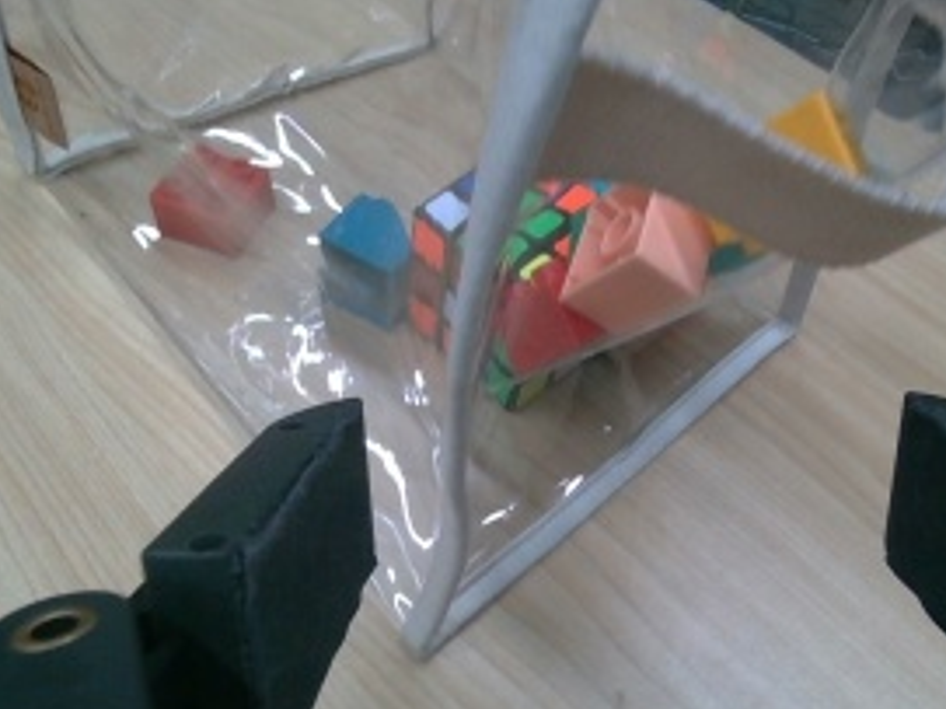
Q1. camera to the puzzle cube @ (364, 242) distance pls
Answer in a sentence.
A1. The puzzle cube @ (364, 242) lies at roughly 261 mm from the camera.

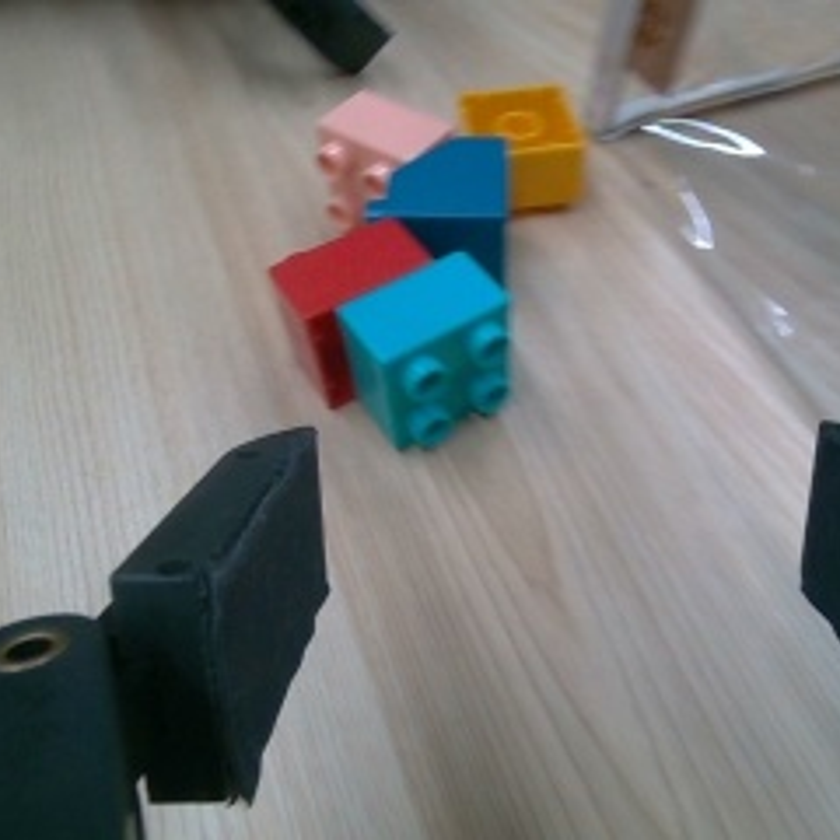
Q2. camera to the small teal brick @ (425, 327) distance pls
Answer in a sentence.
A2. The small teal brick @ (425, 327) lies at roughly 156 mm from the camera.

